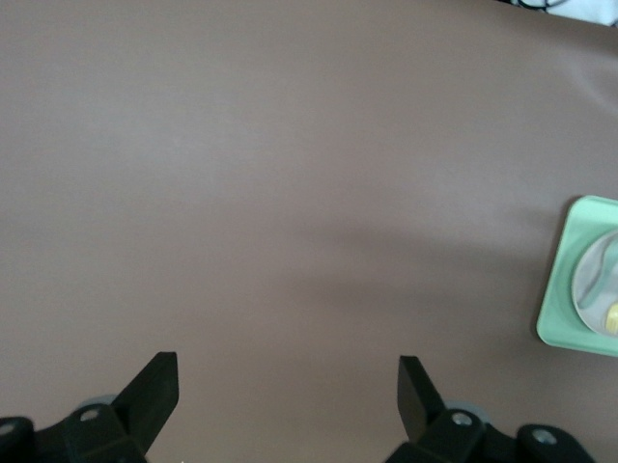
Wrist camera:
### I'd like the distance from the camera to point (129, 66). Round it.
The depth is 56 centimetres.

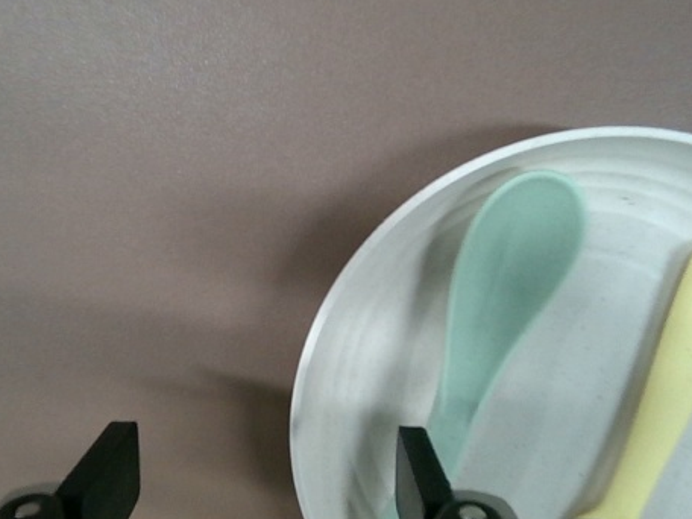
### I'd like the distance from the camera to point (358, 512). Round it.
The depth is 23 centimetres.

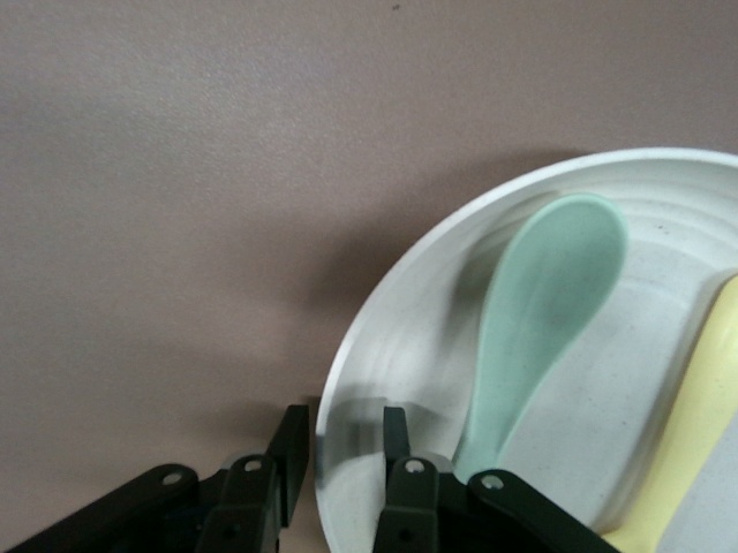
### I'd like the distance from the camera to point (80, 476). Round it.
The depth is 17 centimetres.

